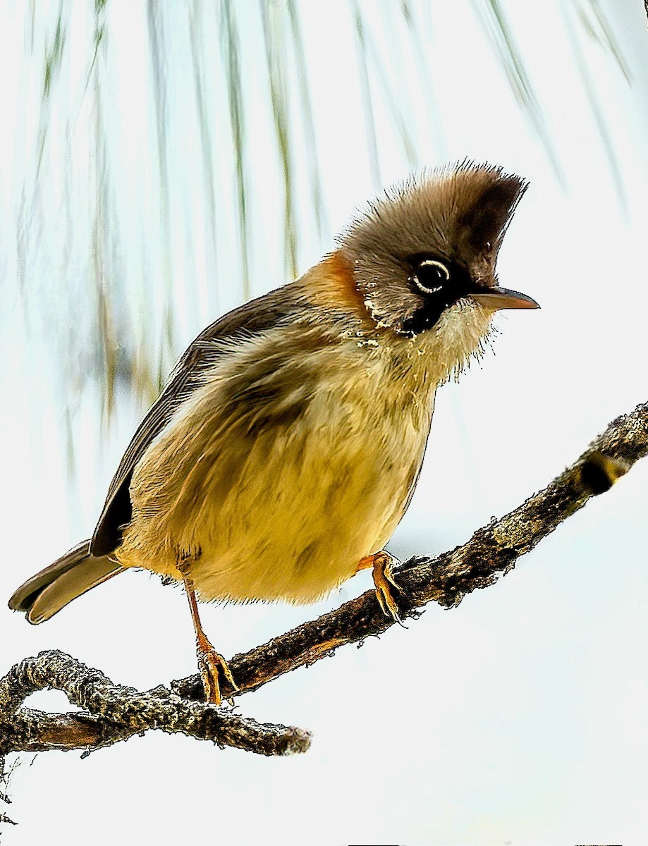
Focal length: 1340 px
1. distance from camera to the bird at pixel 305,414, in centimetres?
From the lens, the bird at pixel 305,414 is about 22.9 centimeters away.
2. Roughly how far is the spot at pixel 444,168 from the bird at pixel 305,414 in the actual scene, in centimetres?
Measured in 3D, the distance from the spot at pixel 444,168 to the bird at pixel 305,414 is 4.9 centimeters.
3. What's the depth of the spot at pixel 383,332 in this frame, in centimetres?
The spot at pixel 383,332 has a depth from the camera of 23.2 centimeters.
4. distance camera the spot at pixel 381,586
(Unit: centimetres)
Measured from the camera, the spot at pixel 381,586 is 23.4 centimeters away.
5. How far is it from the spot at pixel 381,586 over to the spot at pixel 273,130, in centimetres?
Going straight from the spot at pixel 381,586 to the spot at pixel 273,130 covers 8.0 centimeters.
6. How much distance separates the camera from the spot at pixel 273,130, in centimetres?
The camera is separated from the spot at pixel 273,130 by 21.1 centimeters.
